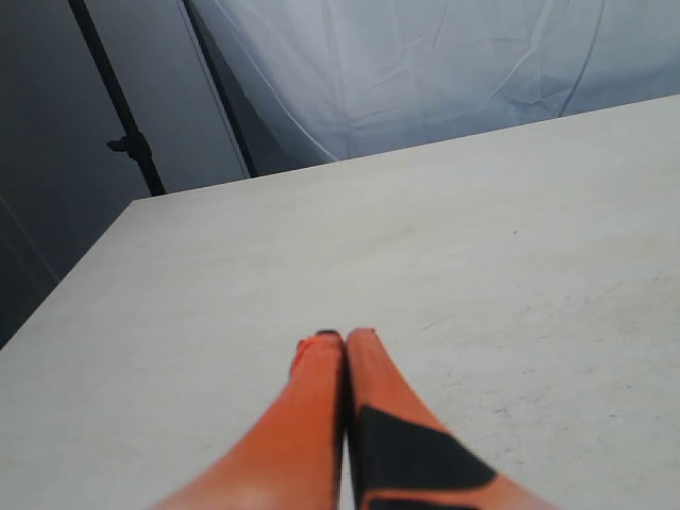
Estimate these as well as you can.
Query: What's the depth of the surface at (x=638, y=133) in this frame? Measure in inches. Digits only.
Result: 23.5
Query: How much distance separates the camera from the surface at (x=571, y=429)? Measure in inches. Digits only.
Result: 12.1
Query: For the surface at (x=662, y=300) and the surface at (x=605, y=480), whose distance to the camera is larger?
Result: surface at (x=662, y=300)
Query: What's the distance to the surface at (x=114, y=124) from the camera position? Measure in inches. Digits only.
Result: 42.6
Query: Can you see whether the surface at (x=92, y=145) or the surface at (x=504, y=65) is farther from the camera?
Result: surface at (x=92, y=145)
